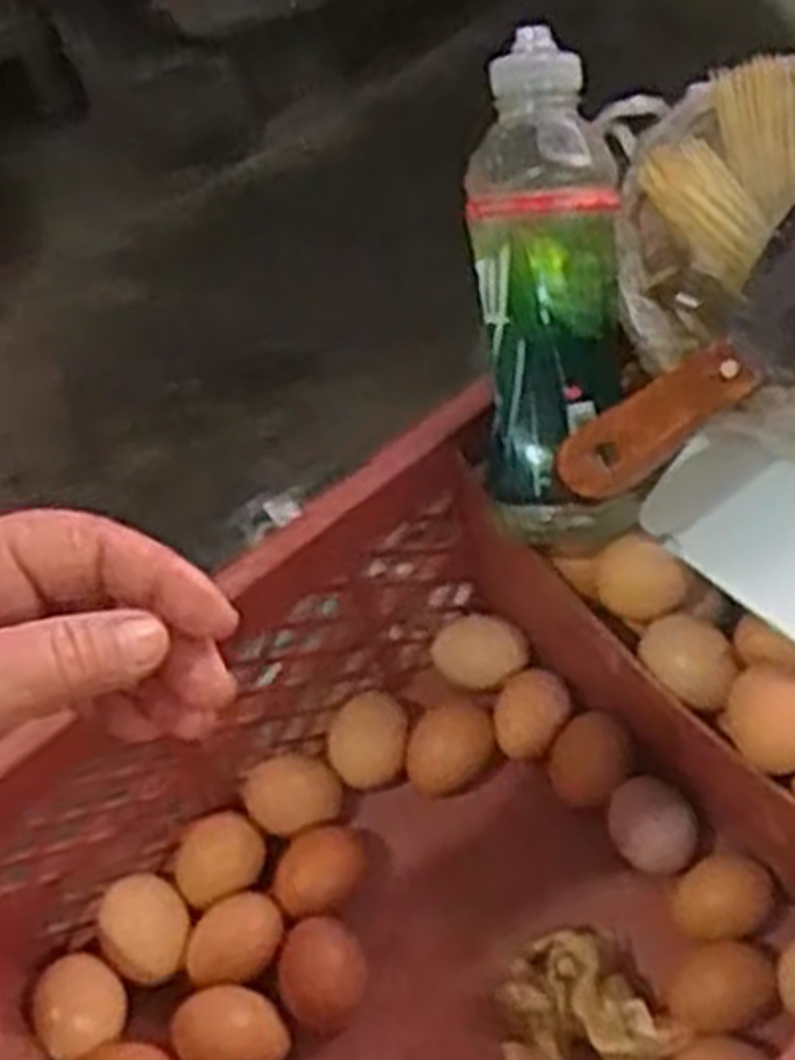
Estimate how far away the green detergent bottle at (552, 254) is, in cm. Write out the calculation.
Edge pixels: (572, 51), (535, 546)
Real size ≈ 22.4 cm
Size in pixels = √((572 − 535)² + (546 − 51)²) = 496 px
Focal length ≈ 1450 px
Distance from the camera = focal length × real size / size in pixels = 1450 × 22.4 / 496 = 65.5 cm
